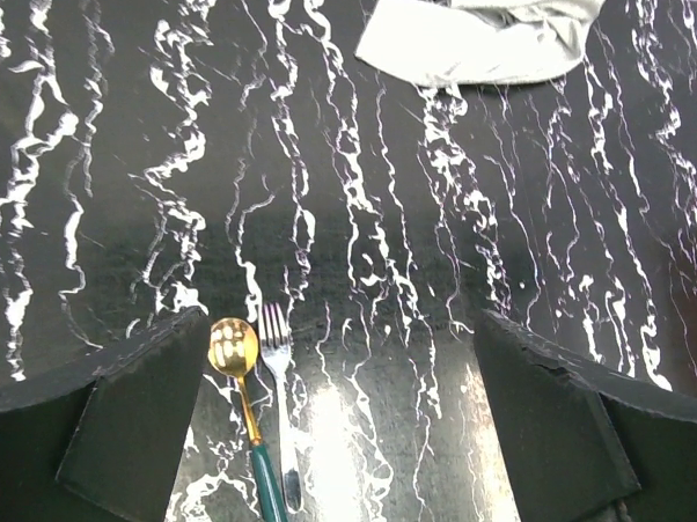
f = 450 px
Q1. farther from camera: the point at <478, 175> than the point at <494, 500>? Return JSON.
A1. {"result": true}

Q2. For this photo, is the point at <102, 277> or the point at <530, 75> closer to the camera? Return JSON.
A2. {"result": "point at <102, 277>"}

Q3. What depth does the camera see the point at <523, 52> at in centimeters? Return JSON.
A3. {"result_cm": 50.7}

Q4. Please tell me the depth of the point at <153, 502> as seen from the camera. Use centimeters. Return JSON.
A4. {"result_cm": 10.6}

